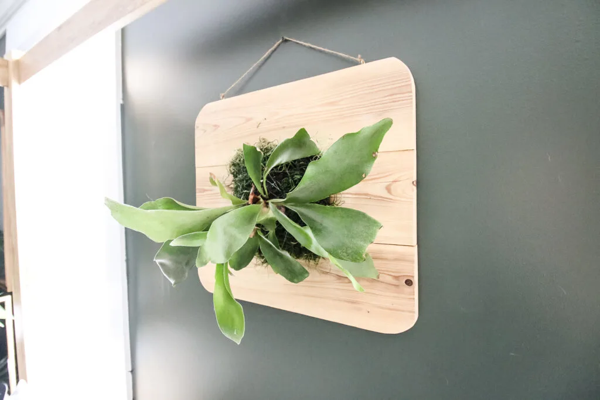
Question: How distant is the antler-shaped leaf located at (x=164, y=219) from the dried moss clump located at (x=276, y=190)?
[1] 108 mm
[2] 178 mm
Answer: [2] 178 mm

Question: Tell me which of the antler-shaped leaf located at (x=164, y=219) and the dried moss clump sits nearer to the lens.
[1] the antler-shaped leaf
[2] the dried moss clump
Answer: [1] the antler-shaped leaf

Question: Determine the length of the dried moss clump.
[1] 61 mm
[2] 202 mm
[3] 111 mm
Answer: [2] 202 mm

